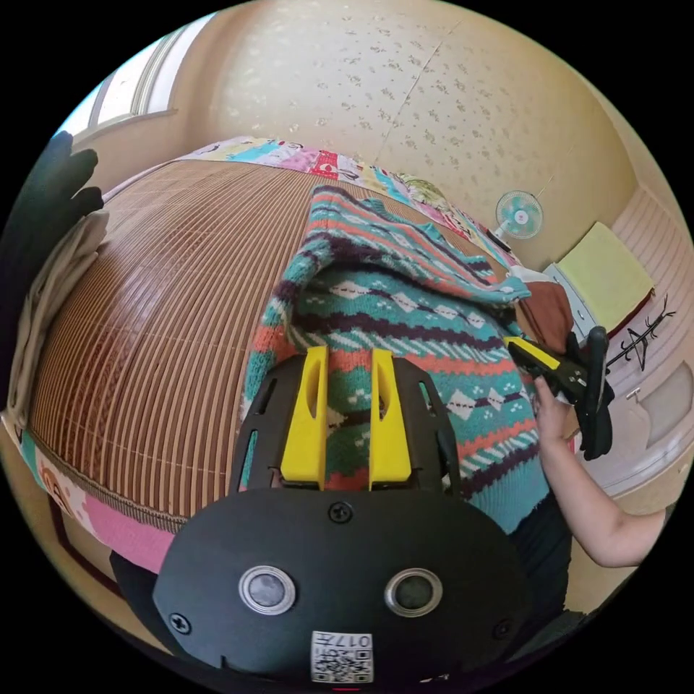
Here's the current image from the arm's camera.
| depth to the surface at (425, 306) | 11.9 in |
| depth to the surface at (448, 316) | 12.2 in |
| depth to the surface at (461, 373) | 10.1 in |
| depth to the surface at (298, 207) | 14.9 in |
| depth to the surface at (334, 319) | 9.0 in |
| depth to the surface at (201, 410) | 5.5 in |
